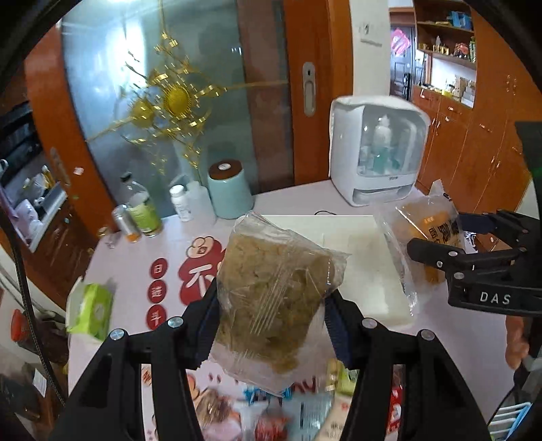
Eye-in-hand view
Input: I need to know: is point column 174, row 330 over 3cm from the camera?
a) No
b) Yes
Output: b
Input: Which of point column 389, row 300 and point column 164, row 285 is the camera farther from?
a) point column 164, row 285
b) point column 389, row 300
Output: a
Input: depth from camera for point column 232, row 145
a) 165cm
b) 32cm
c) 96cm
d) 56cm
Output: d
Input: depth of point column 416, row 126
a) 40cm
b) 20cm
Output: a
Input: In this picture, how far from the camera is point column 281, row 147?
a) 60cm
b) 38cm
c) 24cm
Output: a
Input: Find the distance between point column 132, row 318 and the camera.
a) 16cm
b) 8cm
c) 80cm
d) 36cm
Output: d
